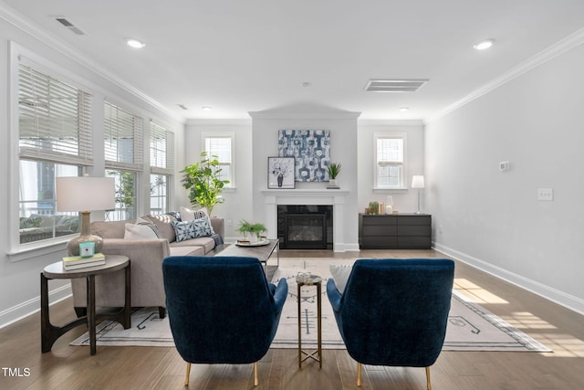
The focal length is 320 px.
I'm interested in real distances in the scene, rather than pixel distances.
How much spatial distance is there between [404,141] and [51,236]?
634 centimetres

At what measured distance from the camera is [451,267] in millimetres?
1660

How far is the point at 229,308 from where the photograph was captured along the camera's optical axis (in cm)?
175

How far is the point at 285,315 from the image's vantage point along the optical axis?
120 inches

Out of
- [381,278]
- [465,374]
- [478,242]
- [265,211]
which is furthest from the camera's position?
[265,211]

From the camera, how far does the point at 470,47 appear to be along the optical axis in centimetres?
350

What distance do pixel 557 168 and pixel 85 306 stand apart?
16.0 feet

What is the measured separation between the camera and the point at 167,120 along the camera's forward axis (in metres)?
6.22

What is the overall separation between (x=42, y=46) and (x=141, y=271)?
97.3 inches

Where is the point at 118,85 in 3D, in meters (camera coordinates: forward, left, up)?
(4.48, 2.41, 1.52)

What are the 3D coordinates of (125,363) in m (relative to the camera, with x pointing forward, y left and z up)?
(2.21, 1.14, -1.15)

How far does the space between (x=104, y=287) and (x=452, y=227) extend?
5.44m

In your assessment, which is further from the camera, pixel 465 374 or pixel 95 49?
pixel 95 49

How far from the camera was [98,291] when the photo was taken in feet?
9.44

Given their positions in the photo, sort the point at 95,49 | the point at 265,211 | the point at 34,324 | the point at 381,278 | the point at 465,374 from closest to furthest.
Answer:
1. the point at 381,278
2. the point at 465,374
3. the point at 34,324
4. the point at 95,49
5. the point at 265,211

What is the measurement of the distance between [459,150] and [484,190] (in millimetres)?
993

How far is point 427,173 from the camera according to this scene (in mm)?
6848

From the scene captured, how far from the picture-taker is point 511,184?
419cm

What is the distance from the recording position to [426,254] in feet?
19.5

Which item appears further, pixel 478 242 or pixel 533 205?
pixel 478 242

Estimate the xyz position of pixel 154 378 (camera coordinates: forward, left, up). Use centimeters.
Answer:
(204, 87, -116)

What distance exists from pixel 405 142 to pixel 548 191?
3.63m

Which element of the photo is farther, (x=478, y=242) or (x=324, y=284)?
(x=478, y=242)
